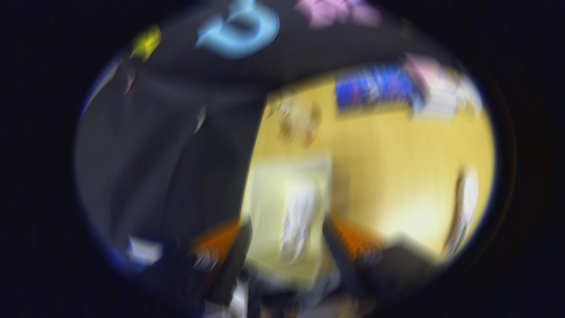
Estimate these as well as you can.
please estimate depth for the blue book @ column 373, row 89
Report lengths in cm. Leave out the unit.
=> 33.4
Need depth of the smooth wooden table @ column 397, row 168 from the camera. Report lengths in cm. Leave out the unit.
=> 28.4
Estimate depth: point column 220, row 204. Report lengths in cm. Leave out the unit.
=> 86.3
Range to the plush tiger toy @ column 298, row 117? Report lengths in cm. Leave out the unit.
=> 47.3
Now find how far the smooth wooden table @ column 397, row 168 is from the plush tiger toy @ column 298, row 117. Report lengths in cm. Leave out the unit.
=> 36.1
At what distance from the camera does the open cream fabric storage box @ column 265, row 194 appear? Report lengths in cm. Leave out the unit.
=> 38.2
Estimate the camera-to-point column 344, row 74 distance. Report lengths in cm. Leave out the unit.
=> 54.0
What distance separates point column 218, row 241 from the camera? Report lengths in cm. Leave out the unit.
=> 9.2
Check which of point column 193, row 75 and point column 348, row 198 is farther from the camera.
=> point column 193, row 75
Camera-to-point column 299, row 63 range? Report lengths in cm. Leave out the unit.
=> 52.5
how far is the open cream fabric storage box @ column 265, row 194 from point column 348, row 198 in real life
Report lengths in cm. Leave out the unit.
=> 21.8
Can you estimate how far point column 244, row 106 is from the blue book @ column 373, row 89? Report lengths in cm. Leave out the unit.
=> 82.6
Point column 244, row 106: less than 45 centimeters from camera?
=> nope
